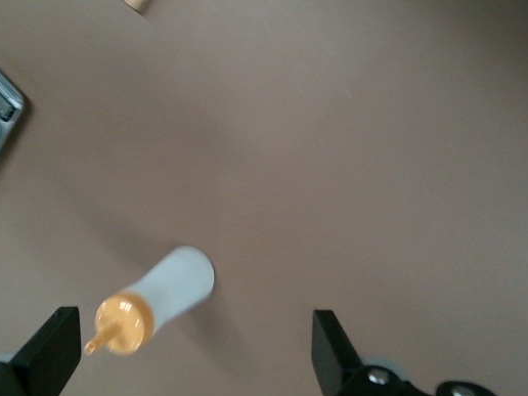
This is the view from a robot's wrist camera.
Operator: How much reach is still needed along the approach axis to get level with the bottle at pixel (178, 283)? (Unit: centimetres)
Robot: 26.6 cm.
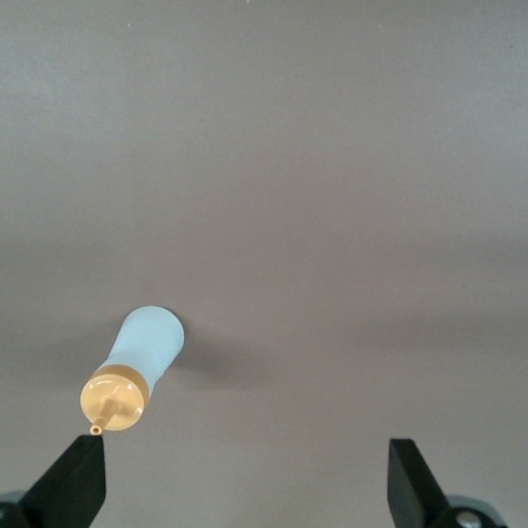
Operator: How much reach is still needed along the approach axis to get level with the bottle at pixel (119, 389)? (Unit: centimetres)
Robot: 22.9 cm.
